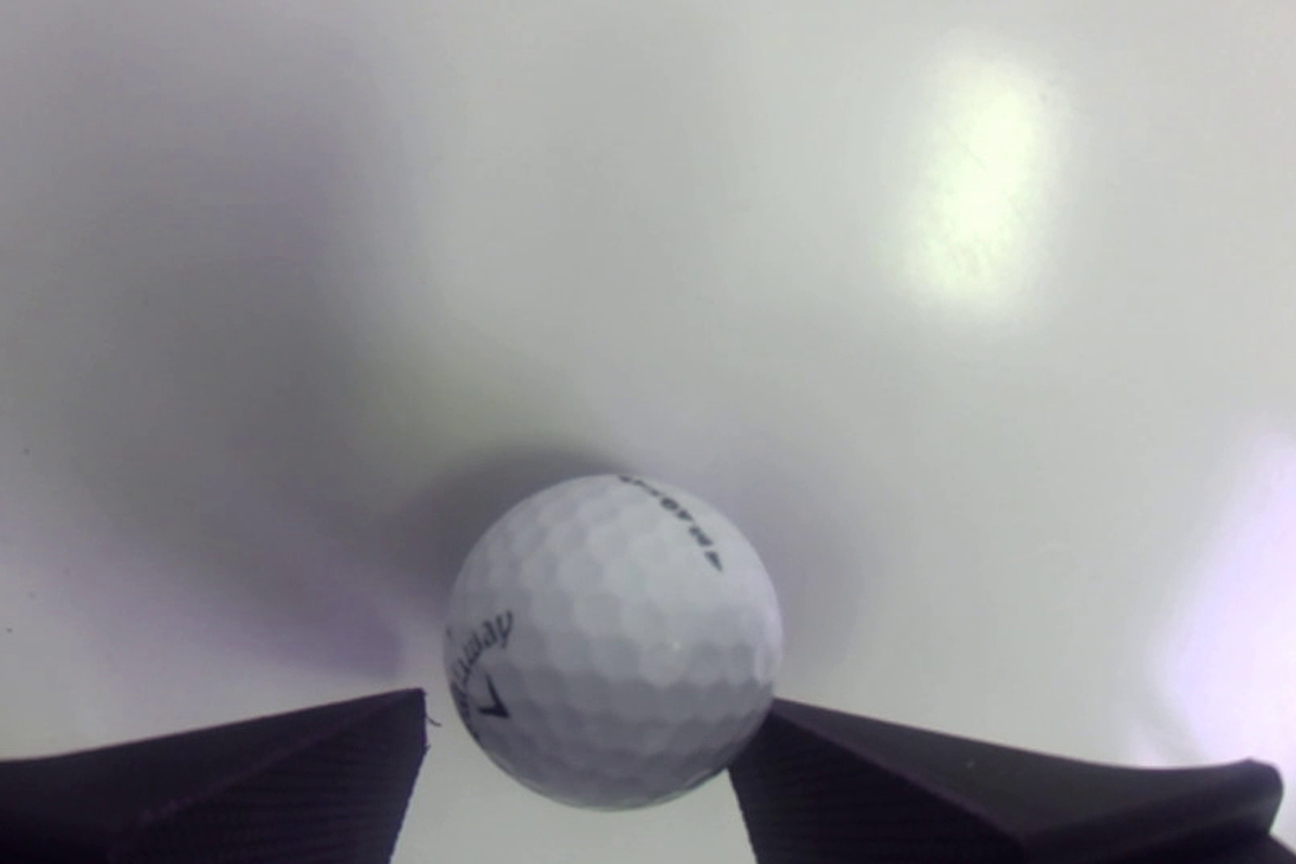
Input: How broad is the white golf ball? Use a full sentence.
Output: To fit around the white golf ball, the fingers should spread 4.8 centimeters.
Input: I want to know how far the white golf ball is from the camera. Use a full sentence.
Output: The camera depth at the white golf ball is 9.5 centimeters.
